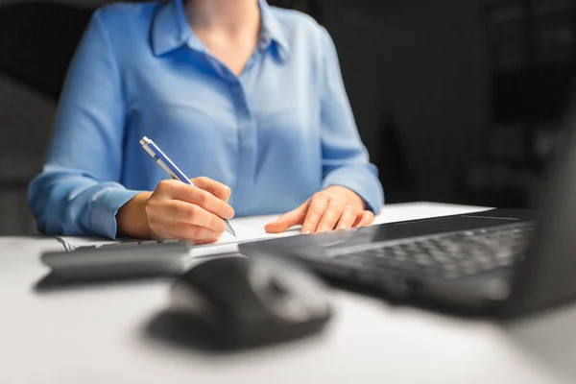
- Tell me which of the keyboard @ (445, 252) and the black mouse @ (252, 300) sits nearer to the lens.
= black mouse
- gripper aperture needed for the black mouse @ (252, 300)? Answer in millimeters. No need to be exact. Digits only.
= 56
- Would you mind estimating how wide the silver pen @ (172, 169) is? Answer in millimeters. No need to be exact. Digits only.
= 11
- What's the camera depth reading for the silver pen @ (172, 169)? Answer in millimeters. No need to be exact. Digits only.
= 839
- What does the silver pen @ (172, 169) measure lengthwise? Answer in millimeters. No need to be exact. Digits only.
= 139
- What is the depth value of the sleeve cuff @ (108, 209)? Answer in millimeters. No need to be exact. Digits only.
= 867
- how long is the black mouse @ (252, 300) actually, not in the image
Answer in millimeters. No need to be exact. Digits only.
= 100
